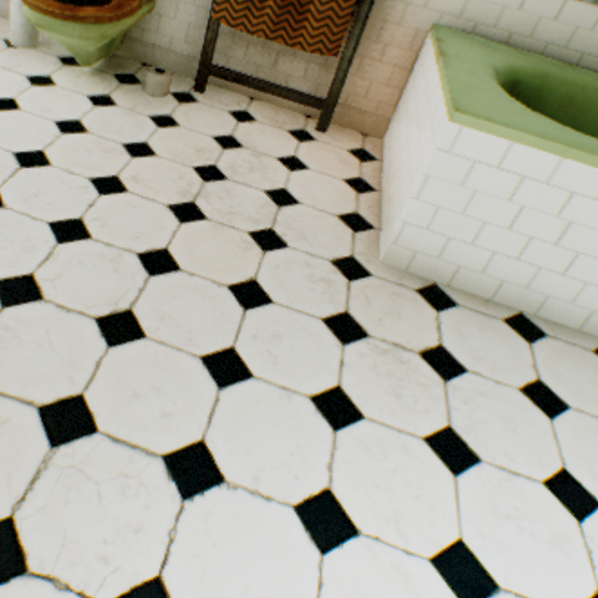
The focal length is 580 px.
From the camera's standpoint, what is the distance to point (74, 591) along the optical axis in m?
1.50

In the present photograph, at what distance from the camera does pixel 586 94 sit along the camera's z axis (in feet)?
11.4

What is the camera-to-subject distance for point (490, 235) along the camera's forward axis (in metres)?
2.74

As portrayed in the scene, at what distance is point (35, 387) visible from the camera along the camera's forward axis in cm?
182

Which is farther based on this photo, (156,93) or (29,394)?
(156,93)

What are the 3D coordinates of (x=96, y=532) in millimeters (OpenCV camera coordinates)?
(-545, 599, 1609)

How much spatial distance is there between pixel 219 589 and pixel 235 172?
2072 millimetres

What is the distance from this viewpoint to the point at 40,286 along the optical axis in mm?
2110

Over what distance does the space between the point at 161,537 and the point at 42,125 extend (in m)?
2.23

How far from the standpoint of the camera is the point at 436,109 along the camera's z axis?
2.69m

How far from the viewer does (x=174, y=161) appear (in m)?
3.01

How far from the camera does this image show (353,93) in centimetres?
383

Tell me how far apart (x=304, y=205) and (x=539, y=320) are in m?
1.24

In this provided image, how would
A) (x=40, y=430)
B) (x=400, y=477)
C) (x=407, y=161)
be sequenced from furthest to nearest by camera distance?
1. (x=407, y=161)
2. (x=400, y=477)
3. (x=40, y=430)

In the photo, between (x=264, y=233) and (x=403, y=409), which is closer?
(x=403, y=409)

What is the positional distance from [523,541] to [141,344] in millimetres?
1353

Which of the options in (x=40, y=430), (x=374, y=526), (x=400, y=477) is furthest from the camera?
(x=400, y=477)

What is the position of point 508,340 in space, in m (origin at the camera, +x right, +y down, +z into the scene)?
(0.90, 0.15, 2.78)

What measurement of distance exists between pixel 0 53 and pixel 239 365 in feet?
9.07

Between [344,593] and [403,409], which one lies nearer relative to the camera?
[344,593]

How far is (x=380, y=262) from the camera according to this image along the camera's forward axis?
2910 mm

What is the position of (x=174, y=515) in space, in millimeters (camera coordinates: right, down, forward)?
(-359, 582, 1714)

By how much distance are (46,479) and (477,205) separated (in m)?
2.01
